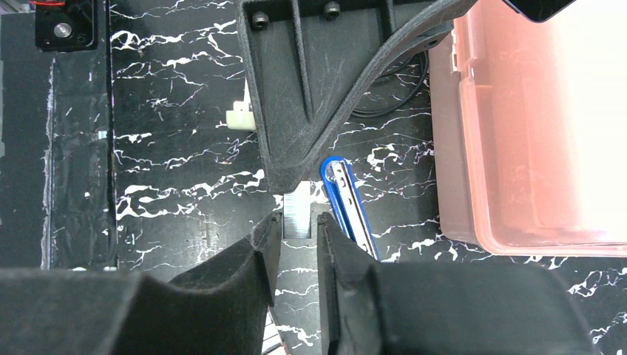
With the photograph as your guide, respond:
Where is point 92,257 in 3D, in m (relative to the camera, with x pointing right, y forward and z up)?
(-0.255, 0.365, -0.088)

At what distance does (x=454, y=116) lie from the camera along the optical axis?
339 millimetres

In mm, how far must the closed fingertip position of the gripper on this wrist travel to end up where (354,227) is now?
225

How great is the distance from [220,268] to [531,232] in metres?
0.243

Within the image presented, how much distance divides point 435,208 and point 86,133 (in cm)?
44.3

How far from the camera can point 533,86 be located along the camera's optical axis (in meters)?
0.241

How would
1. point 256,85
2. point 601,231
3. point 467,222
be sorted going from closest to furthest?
point 256,85 → point 601,231 → point 467,222

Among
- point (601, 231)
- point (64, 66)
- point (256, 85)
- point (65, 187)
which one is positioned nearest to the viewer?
point (256, 85)

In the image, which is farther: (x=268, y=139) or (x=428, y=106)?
(x=428, y=106)

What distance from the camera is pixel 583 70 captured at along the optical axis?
21.1 centimetres

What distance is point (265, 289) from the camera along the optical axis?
0.347 ft

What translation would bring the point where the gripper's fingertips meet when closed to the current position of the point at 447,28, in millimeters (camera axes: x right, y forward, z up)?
(72, 5, 91)

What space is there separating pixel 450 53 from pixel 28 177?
50.1cm

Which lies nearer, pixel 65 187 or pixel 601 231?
pixel 601 231

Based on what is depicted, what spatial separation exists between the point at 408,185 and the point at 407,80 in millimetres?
143

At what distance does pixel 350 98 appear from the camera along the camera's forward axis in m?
0.136

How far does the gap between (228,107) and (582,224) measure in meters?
0.367

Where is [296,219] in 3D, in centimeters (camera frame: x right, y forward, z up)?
(-0.8, 14.8, -1.8)

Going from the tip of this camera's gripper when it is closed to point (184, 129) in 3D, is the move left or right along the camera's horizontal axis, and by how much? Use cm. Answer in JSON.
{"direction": "left", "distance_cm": 15.3}

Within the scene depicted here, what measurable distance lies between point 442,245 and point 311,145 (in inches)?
12.54

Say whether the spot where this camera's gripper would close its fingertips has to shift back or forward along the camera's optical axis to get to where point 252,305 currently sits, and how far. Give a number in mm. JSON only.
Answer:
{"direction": "back", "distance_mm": 67}

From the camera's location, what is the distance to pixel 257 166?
396mm

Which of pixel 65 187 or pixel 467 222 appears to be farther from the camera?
pixel 65 187

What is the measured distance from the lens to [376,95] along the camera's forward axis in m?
0.425

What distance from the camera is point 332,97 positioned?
0.138 meters

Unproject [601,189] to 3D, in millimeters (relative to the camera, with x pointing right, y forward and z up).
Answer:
(178, 196, -6)

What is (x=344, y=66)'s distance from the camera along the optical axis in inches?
5.38
